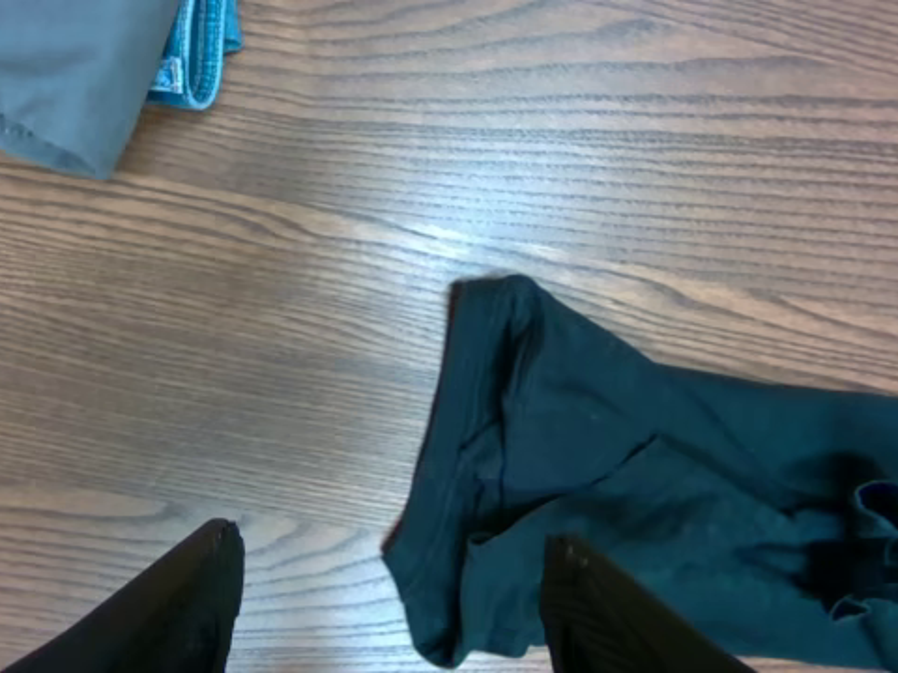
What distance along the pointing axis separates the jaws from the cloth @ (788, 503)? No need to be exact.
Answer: 19 centimeters
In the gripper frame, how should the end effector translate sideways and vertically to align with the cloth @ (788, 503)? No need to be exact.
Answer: right 22 centimeters, down 16 centimeters
